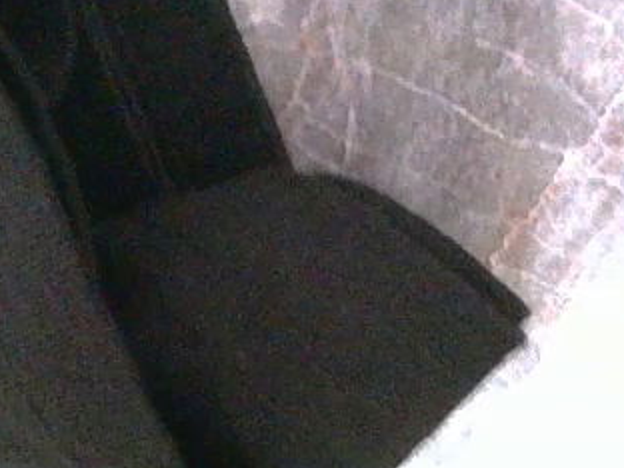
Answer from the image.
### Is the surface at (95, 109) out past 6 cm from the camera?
Yes.

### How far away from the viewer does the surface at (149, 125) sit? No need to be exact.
11 cm.

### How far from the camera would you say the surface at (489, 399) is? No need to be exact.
12 cm.

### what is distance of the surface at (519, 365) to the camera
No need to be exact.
12 cm.

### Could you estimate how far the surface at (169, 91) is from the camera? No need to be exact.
11 cm.

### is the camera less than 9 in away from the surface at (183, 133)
Yes.

